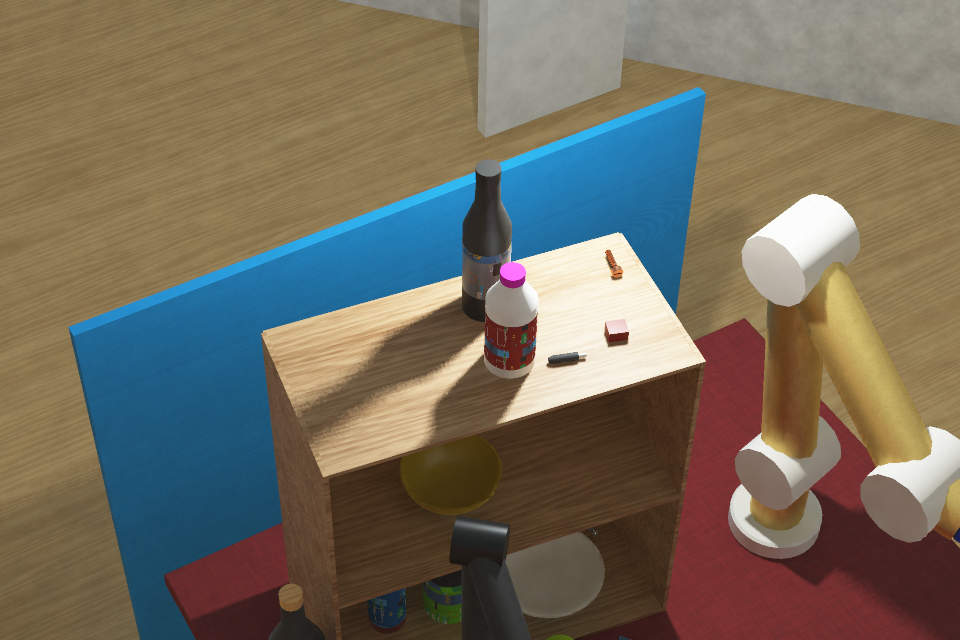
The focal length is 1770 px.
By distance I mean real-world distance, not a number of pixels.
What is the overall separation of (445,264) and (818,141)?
6.151 ft

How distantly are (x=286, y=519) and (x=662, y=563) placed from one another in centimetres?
53.4

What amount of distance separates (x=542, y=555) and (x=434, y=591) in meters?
0.208

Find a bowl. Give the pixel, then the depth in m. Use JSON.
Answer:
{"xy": [452, 475], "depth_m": 2.372}

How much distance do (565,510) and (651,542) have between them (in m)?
0.232

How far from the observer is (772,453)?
2.496 m

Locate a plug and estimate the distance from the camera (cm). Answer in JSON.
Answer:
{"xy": [566, 357], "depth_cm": 215.5}

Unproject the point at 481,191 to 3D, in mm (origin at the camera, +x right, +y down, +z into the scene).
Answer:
(2, -151, 2069)

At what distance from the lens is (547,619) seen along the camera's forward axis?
2.538 metres

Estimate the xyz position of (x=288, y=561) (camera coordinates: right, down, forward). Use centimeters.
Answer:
(-27.3, 34.5, 252.1)

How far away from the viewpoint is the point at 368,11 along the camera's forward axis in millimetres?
4717

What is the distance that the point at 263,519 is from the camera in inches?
116.56

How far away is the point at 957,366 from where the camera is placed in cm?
387.1

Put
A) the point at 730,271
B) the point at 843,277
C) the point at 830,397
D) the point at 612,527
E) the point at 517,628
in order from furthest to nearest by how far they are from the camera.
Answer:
the point at 730,271 > the point at 830,397 > the point at 612,527 > the point at 843,277 > the point at 517,628

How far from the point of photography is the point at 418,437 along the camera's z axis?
2.078m

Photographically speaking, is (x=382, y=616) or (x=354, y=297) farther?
(x=354, y=297)

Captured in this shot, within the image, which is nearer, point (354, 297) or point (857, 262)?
point (354, 297)

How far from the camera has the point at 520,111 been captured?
4369 mm

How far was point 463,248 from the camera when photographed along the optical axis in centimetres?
214.1
